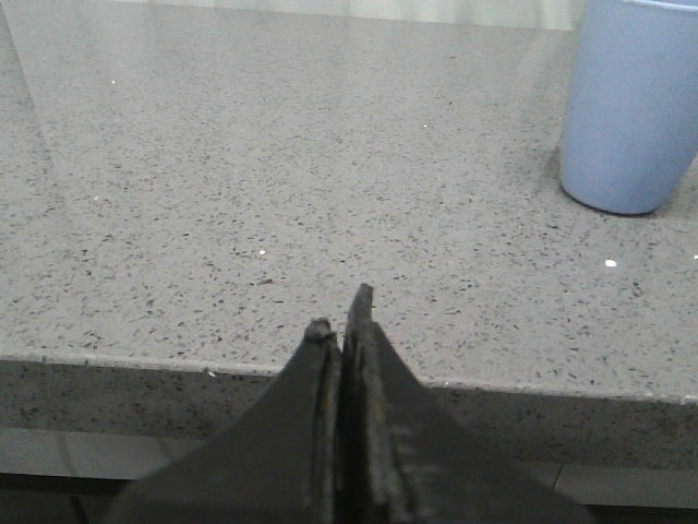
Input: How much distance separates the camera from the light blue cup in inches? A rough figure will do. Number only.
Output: 10
